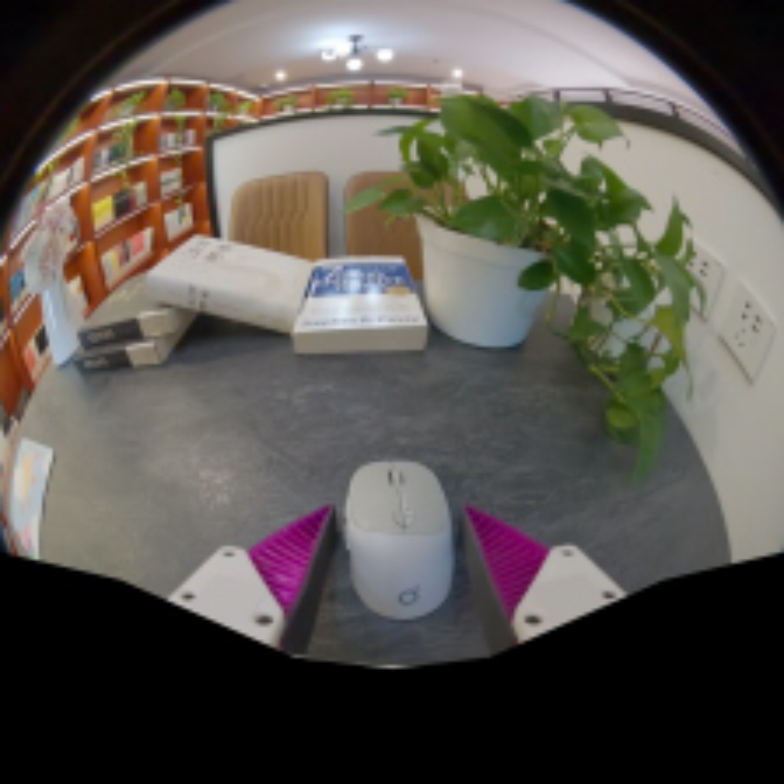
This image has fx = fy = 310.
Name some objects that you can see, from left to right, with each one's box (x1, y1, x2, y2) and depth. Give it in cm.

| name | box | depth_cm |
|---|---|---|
| thick white book | [147, 234, 312, 332] | 32.1 |
| brown chair | [228, 172, 329, 262] | 97.4 |
| thick white book | [294, 256, 427, 354] | 33.8 |
| brown chair | [343, 172, 424, 280] | 80.9 |
| white computer mouse | [346, 462, 455, 620] | 16.1 |

